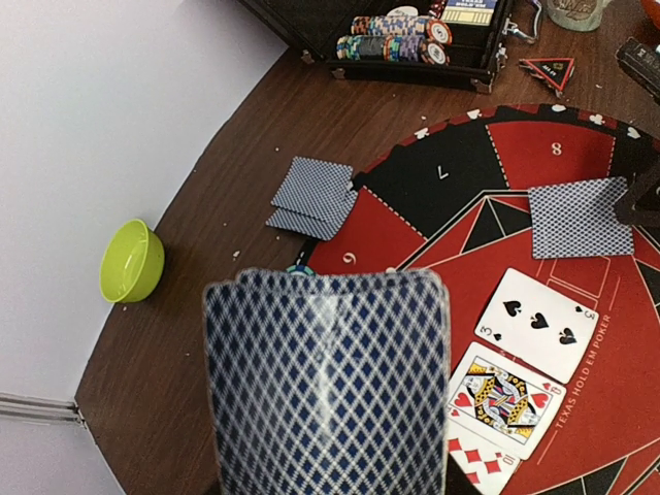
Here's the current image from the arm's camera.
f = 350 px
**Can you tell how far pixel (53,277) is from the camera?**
Somewhere near 36 cm.

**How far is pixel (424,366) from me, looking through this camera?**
Somewhere near 7 cm.

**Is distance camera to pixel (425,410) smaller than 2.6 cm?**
no

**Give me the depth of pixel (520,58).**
Depth: 32 cm.

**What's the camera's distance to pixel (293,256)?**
It's roughly 34 cm from the lens.

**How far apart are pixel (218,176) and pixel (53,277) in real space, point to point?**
It comes to 28 cm.

